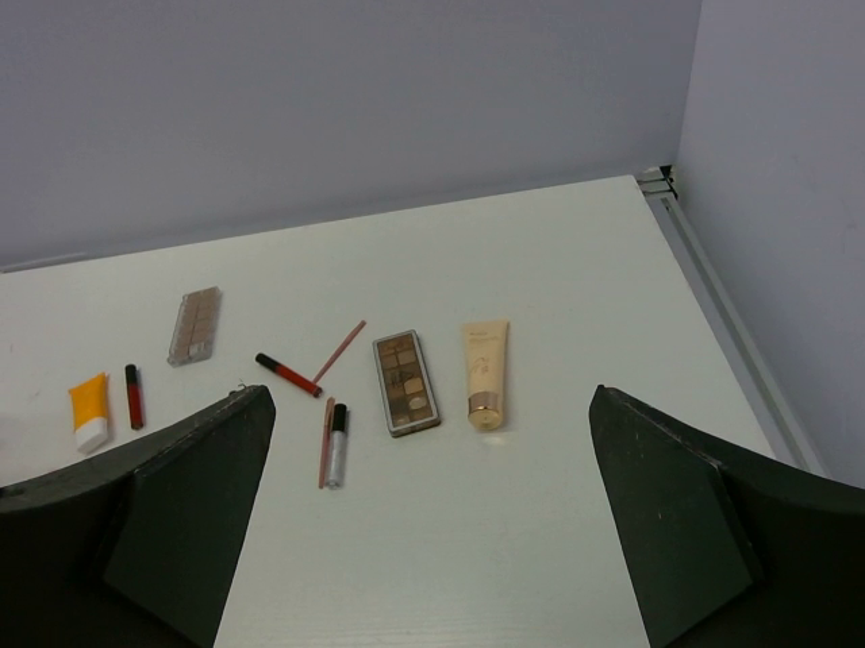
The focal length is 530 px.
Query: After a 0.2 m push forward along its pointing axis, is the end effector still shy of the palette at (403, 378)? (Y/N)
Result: Y.
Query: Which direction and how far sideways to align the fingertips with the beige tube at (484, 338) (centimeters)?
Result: Right: 5.9 cm.
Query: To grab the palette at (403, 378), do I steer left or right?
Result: Left.
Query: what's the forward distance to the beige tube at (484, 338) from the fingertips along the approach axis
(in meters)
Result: 0.281 m.
